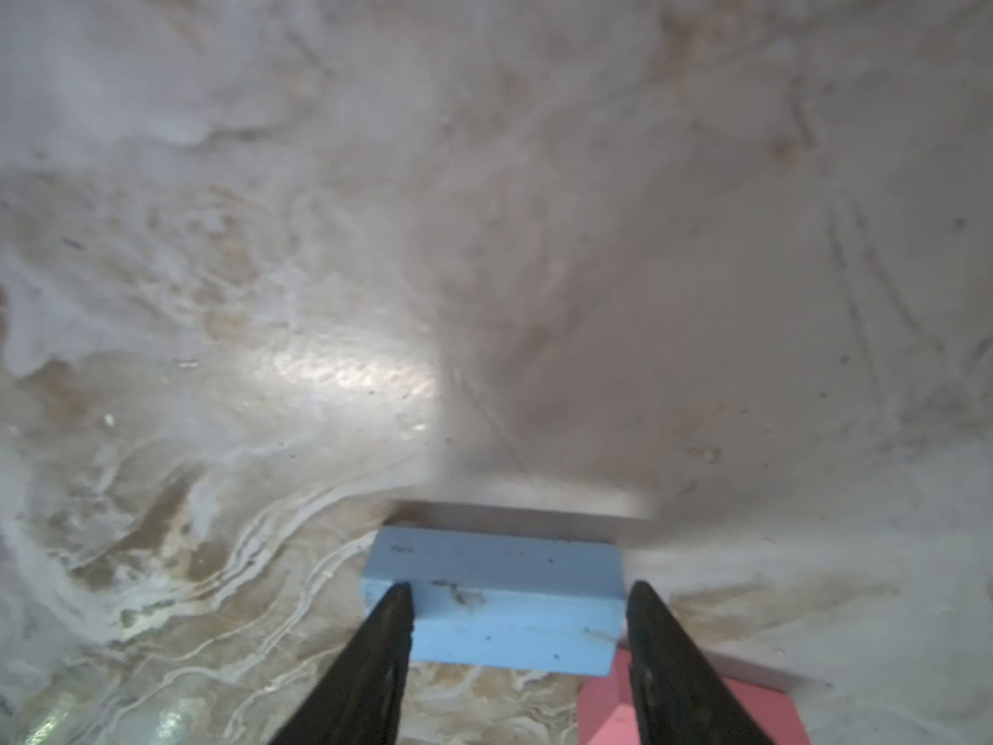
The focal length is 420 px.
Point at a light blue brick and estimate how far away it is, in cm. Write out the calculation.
Pixel: (519, 603)
Edge pixels: (487, 665), (497, 535)
Span in pixels = √((497 - 487)² + (665 - 535)²) = 130 px
True span ≈ 3.1 cm
Depth = focal length · true span / span in pixels = 420 · 3.1 / 130 = 10.0 cm
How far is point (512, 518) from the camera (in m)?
0.104
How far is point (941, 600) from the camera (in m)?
0.108
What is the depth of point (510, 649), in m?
0.102
